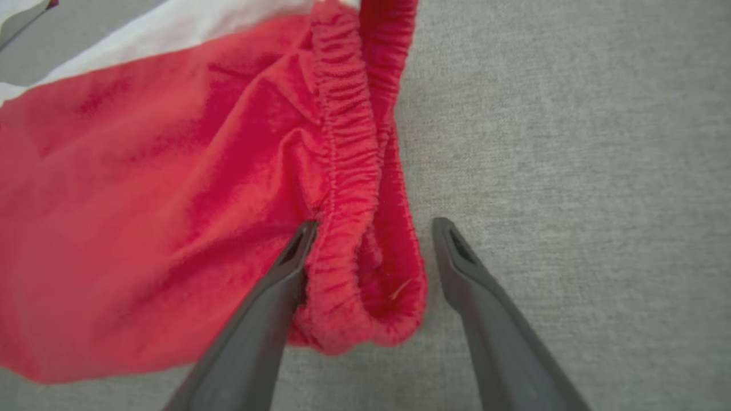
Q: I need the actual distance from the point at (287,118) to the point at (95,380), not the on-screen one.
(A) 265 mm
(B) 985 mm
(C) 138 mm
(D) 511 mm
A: C
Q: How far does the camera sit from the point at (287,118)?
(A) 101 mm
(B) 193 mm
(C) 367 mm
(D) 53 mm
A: A
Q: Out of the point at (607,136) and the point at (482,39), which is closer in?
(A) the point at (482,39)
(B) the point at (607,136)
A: B
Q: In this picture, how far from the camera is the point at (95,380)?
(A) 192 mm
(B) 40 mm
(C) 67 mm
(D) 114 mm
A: D
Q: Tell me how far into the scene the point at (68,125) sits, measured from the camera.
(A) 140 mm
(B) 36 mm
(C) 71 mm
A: A
